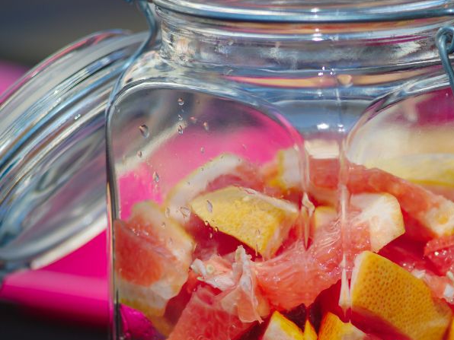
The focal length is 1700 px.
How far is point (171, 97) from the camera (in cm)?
53.8
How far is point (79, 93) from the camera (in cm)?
56.0
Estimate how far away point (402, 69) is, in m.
0.527
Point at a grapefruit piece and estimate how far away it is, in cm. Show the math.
Location: (321, 259)
Endpoints: (264, 294), (386, 218)
Size in pixels = √((386 − 264)² + (294 − 218)²) = 144 px
Actual size ≈ 4.3 cm
Depth = focal length × actual size ÷ size in pixels = 1700 × 4.3 ÷ 144 = 50.8 cm
